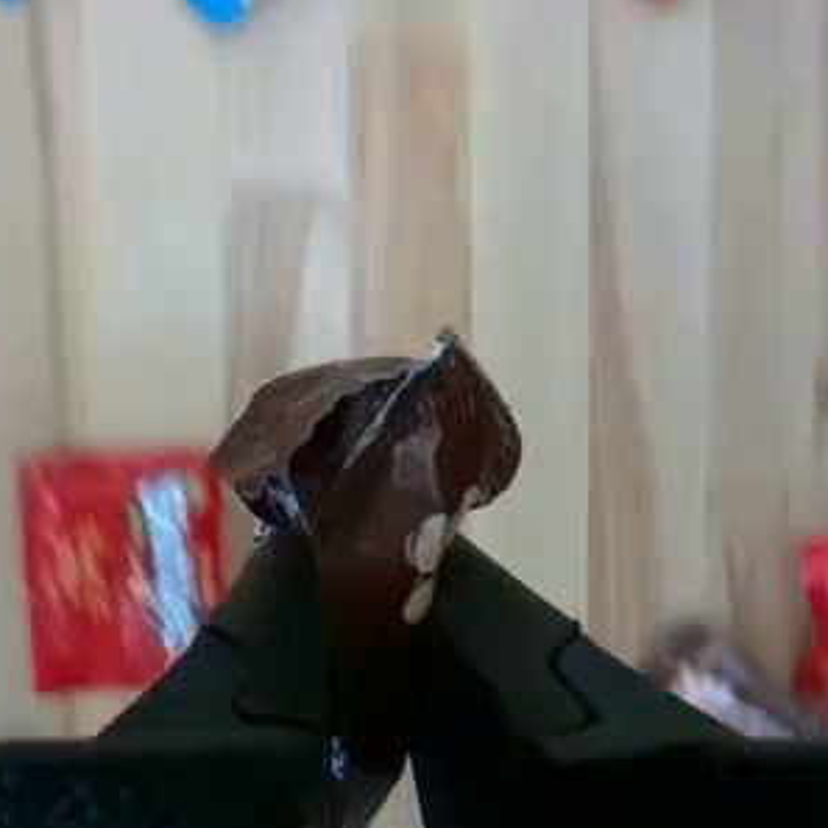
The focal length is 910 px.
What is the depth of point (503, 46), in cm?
31.2
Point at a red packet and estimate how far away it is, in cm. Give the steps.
Pixel: (124, 575)
Endpoints: (26, 573), (221, 565)
Apparent size = sqrt((221 - 26)^2 + (573 - 565)^2) = 195 px
Real size: about 6.5 cm
Depth = focal length * real size / apparent size = 910 * 6.5 / 195 = 30.3 cm
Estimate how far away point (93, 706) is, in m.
0.308
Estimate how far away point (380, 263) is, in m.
0.312
